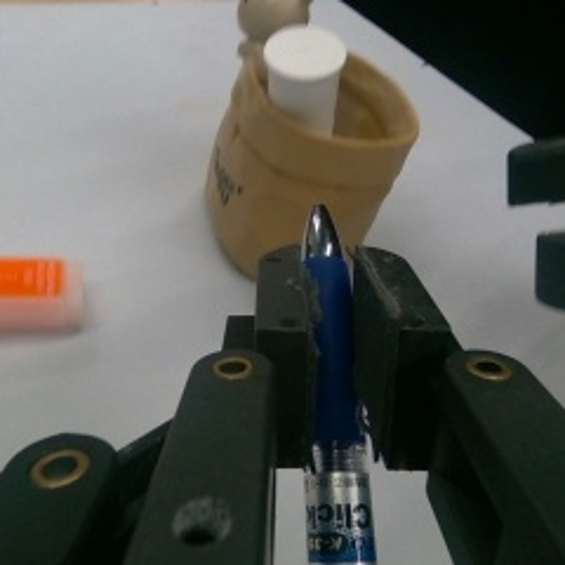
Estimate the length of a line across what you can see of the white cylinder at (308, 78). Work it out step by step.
True size ≈ 2.3 cm
Edges: (267, 71), (336, 84)
Size in pixels = √((336 - 267)² + (84 - 71)²) = 70 px
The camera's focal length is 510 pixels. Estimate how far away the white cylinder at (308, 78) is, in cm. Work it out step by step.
Distance = focal length · true size / size in pixels = 510 · 2.3 / 70 = 16.8 cm
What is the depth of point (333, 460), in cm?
8.0
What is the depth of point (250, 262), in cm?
21.4
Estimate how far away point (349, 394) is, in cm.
8.5
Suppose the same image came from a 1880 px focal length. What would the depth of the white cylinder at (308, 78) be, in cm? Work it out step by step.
Distance = focal length · true size / size in pixels = 1880 · 2.3 / 70 = 61.8 cm
